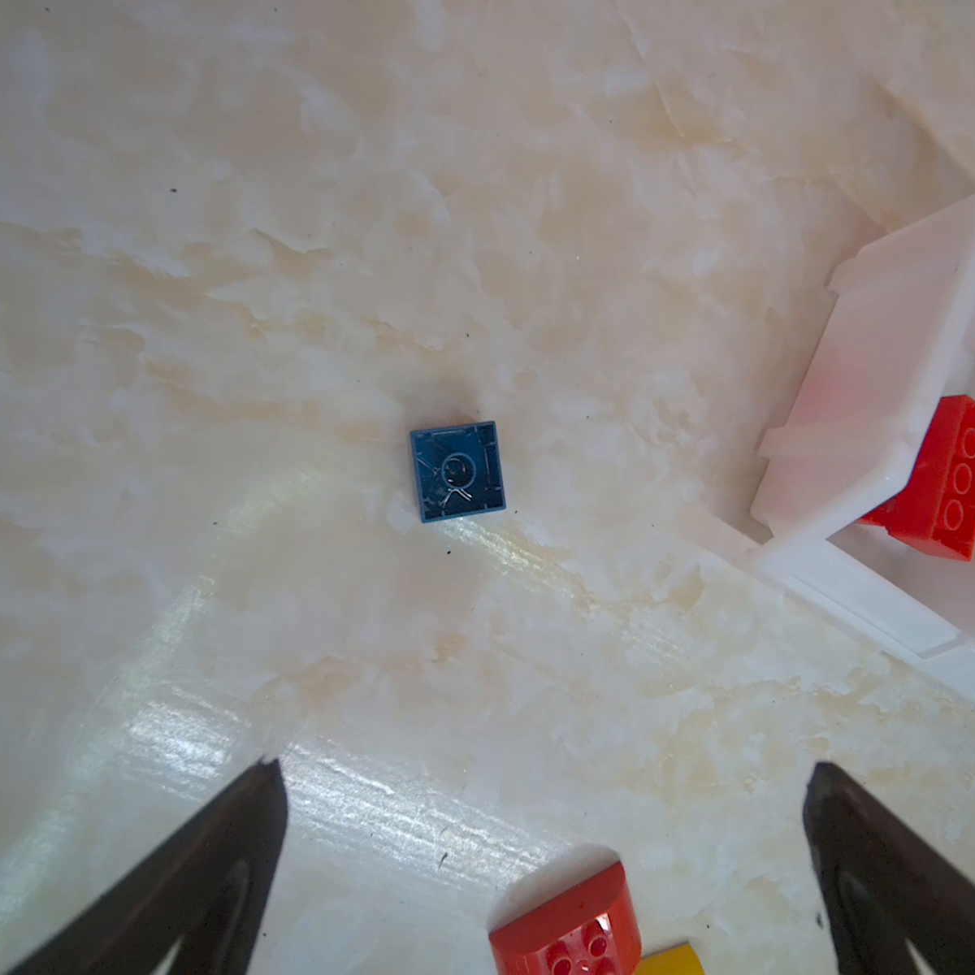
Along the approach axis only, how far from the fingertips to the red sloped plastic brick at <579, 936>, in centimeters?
The red sloped plastic brick at <579, 936> is 6.0cm ahead.
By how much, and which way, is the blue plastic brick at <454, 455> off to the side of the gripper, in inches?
Estimate: 1.2in left.
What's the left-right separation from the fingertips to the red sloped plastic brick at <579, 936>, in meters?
0.016m right or so.
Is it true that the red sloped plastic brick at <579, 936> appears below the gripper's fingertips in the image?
Yes.
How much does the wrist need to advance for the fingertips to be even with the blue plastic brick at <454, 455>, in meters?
About 0.125m, forward only.
